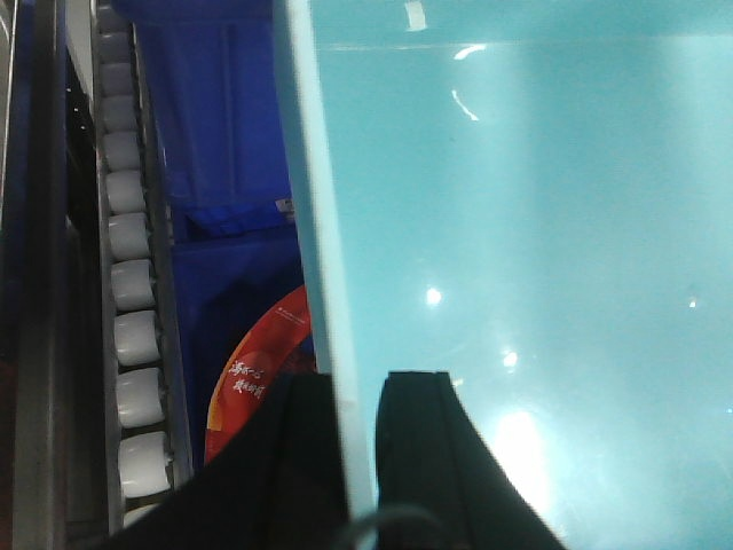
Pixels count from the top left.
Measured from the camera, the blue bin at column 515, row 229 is 9 in away.
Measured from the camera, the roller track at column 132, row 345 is 14 in away.
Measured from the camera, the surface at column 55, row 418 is 13 in away.
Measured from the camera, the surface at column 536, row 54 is 9 in away.
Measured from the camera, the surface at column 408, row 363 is 8 in away.
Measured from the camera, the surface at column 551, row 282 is 8 in away.
